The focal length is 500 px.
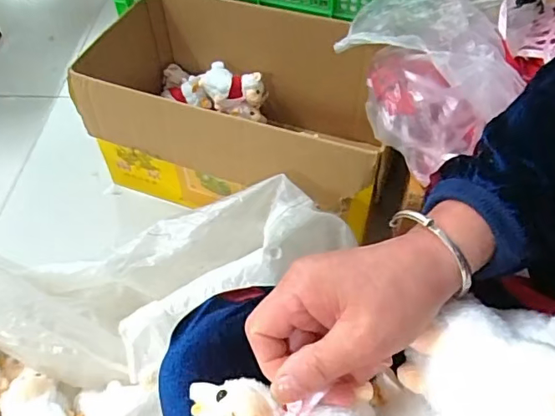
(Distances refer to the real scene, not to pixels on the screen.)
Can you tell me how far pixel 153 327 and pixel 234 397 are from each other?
11.99 inches

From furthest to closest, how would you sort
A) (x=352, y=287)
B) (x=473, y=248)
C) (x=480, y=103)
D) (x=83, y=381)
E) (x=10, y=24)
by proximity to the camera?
(x=10, y=24), (x=83, y=381), (x=480, y=103), (x=473, y=248), (x=352, y=287)

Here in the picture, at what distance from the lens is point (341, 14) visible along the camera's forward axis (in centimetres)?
85.9

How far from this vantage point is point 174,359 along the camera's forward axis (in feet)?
1.227

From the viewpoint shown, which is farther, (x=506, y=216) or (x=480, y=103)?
(x=480, y=103)

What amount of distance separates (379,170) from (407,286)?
440mm

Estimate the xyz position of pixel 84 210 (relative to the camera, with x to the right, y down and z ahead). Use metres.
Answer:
(-0.397, 0.002, 1.024)

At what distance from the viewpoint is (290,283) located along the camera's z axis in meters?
0.293

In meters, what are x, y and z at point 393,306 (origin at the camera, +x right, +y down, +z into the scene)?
(0.063, 0.053, 0.284)

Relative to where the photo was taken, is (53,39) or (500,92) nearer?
(500,92)

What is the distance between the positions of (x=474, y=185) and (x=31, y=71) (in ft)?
4.416

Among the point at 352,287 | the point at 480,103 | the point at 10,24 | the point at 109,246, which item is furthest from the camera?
the point at 10,24

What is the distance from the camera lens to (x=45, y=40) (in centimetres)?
131.2

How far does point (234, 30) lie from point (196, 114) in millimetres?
285

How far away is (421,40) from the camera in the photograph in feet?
1.959

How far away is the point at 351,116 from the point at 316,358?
2.647ft

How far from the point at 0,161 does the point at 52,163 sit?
0.598ft

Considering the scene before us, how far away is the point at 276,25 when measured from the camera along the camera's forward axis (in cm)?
89.4

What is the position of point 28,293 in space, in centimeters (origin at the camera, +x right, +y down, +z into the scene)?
(-30.4, 10.3, 61.6)

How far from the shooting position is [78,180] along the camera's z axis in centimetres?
102.8

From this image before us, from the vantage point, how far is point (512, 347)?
290mm

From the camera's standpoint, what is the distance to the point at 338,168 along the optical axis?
71.0 cm

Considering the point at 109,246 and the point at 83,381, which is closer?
the point at 83,381
